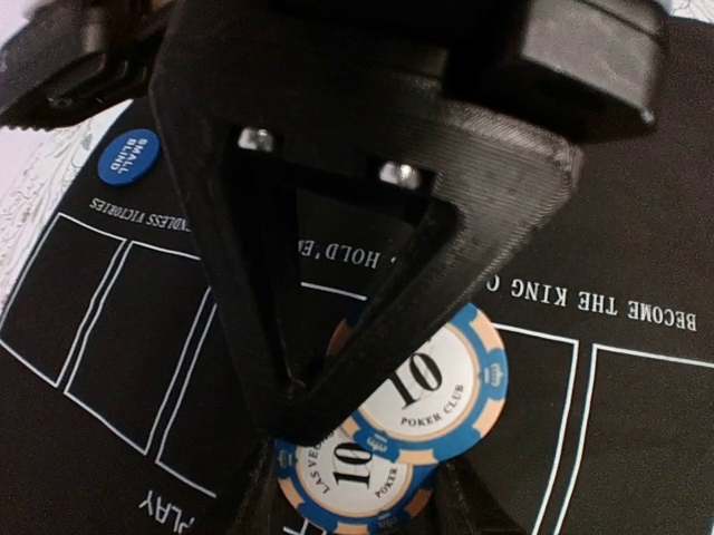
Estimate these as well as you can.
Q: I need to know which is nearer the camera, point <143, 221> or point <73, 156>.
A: point <143, 221>
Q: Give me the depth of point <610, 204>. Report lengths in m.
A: 0.139 metres
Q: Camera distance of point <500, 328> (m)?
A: 0.129 metres
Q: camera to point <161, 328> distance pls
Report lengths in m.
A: 0.162 metres
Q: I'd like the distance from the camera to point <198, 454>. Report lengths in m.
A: 0.131 metres
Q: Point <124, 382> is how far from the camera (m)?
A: 0.153 metres
